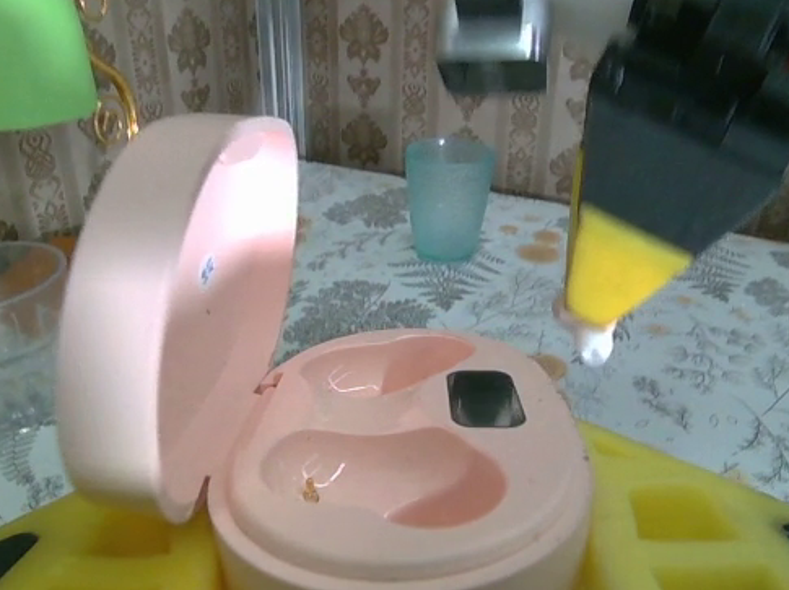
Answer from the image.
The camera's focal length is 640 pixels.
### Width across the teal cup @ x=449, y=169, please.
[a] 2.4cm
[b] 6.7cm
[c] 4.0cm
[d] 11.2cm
b

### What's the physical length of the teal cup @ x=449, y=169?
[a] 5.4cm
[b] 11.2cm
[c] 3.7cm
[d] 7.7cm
b

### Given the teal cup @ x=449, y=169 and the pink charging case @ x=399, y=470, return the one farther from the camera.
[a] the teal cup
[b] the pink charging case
a

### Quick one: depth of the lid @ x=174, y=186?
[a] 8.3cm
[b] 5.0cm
b

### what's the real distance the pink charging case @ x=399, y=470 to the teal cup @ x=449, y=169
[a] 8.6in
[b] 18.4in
b

